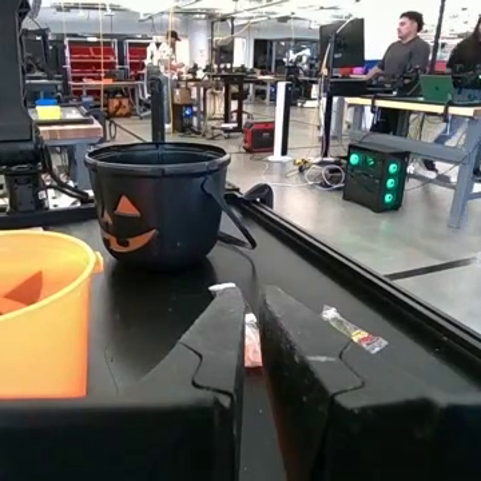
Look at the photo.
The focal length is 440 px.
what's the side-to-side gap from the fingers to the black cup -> Left: 65 mm.
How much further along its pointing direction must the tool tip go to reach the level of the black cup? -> 360 mm.
